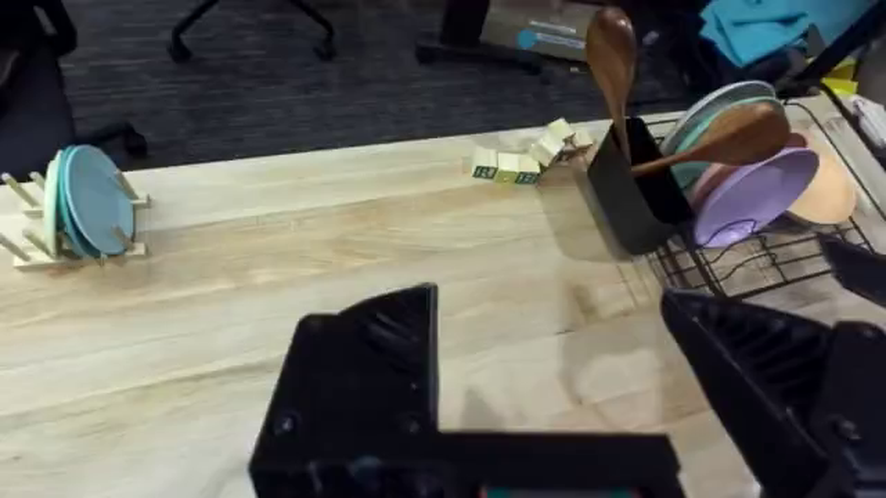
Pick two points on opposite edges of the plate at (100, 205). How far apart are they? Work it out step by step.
Actual size ≈ 11.2 cm
Opposite edges: (75, 149), (120, 252)
Size in the image = √((120 − 75)² + (252 − 149)²) = 112 px
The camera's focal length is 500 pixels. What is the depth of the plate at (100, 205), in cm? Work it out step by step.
Depth = focal length × actual size ÷ size in the image = 500 × 11.2 ÷ 112 = 50.0 cm
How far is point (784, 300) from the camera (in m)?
0.720
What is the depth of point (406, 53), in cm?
200.8
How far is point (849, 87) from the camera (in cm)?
176.9
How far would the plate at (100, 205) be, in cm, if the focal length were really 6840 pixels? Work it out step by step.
Depth = focal length × actual size ÷ size in the image = 6840 × 11.2 ÷ 112 = 684.0 cm
